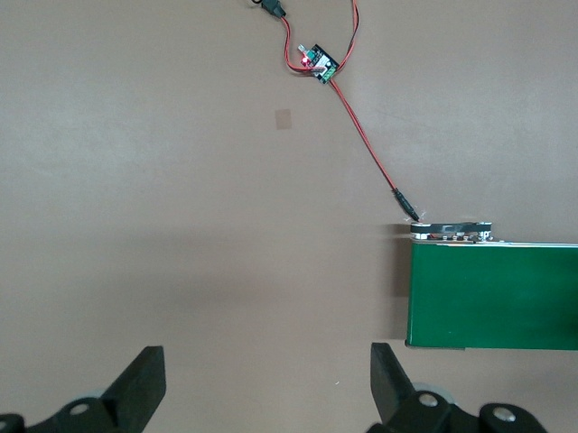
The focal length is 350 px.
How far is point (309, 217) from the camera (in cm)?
55.1
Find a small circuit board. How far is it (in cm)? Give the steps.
Pixel: (316, 59)
Opposite edges: (301, 45), (332, 76)
Apparent size = sqrt((332 - 301)^2 + (76 - 45)^2) = 44 px
True size: about 6.6 cm
Depth = focal length * true size / apparent size = 350 * 6.6 / 44 = 52.5 cm
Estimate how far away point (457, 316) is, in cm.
48.7
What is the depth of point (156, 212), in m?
0.562
